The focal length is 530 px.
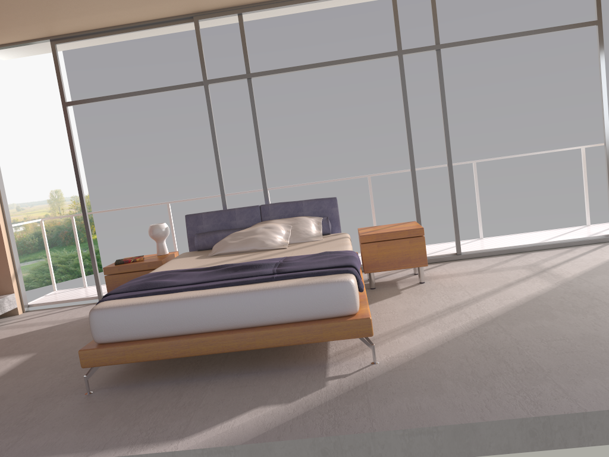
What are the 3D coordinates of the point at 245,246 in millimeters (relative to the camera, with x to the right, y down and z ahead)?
(-568, 174, 5059)

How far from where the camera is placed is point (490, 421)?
2519 mm

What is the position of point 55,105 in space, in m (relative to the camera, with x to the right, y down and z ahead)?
(-10.95, -5.43, 23.21)

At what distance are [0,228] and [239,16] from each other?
12.3ft

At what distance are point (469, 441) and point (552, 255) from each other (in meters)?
3.74

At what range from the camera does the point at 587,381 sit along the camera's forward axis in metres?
2.77

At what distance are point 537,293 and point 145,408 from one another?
10.5 ft

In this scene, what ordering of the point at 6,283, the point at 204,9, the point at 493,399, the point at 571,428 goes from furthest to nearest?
the point at 6,283 > the point at 204,9 > the point at 493,399 > the point at 571,428

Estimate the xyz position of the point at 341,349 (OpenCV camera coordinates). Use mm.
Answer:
(264, 858, 3740)

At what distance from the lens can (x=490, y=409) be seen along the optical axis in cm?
262

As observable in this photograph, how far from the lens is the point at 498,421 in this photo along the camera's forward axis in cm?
252

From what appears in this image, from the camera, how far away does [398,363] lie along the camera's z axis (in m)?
3.35

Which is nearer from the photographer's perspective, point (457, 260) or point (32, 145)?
point (457, 260)

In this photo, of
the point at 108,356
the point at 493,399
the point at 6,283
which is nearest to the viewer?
the point at 493,399

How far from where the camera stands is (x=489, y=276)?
16.9 feet

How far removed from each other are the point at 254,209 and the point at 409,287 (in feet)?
6.04

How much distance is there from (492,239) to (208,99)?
3876mm

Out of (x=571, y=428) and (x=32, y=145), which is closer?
(x=571, y=428)

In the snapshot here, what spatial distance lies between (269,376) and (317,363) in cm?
34

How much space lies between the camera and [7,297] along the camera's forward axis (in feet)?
20.4

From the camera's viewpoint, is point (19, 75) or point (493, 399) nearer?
point (493, 399)

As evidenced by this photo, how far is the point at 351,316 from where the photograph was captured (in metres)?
3.45

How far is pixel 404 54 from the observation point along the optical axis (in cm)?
583
